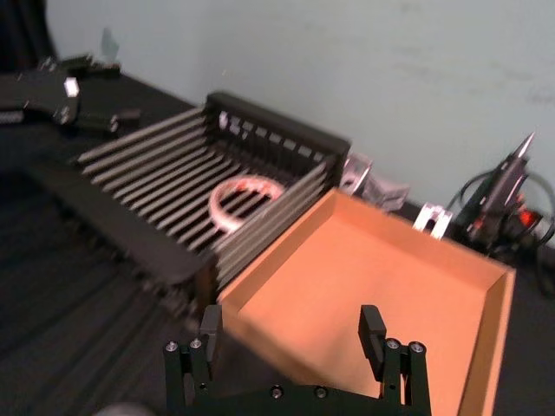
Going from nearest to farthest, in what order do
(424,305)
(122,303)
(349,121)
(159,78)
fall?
(122,303) < (424,305) < (349,121) < (159,78)

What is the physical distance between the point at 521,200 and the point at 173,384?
376 mm

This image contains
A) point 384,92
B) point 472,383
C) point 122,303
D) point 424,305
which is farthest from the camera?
point 384,92

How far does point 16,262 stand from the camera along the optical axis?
0.335 metres

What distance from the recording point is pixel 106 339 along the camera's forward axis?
0.282 metres

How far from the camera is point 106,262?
344 millimetres

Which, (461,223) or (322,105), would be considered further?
(322,105)

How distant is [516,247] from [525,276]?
0.039 metres

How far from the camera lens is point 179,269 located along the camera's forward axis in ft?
0.765

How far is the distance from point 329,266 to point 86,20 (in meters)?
0.779

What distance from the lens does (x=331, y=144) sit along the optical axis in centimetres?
38.8

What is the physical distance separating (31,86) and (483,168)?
0.489 metres

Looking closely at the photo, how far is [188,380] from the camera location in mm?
263

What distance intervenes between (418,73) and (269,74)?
0.736ft

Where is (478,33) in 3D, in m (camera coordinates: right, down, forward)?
(0.201, -0.182, 0.342)

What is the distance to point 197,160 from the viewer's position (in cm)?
47.1

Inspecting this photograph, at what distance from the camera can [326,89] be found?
47.6 cm

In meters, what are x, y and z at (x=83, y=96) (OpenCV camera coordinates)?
(-0.372, -0.222, 0.643)

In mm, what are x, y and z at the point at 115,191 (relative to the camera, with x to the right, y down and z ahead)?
(-194, -25, 402)

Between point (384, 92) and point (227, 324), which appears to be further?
point (384, 92)

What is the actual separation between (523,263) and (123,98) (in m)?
0.693

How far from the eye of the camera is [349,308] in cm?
32.2

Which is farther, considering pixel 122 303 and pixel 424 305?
pixel 424 305
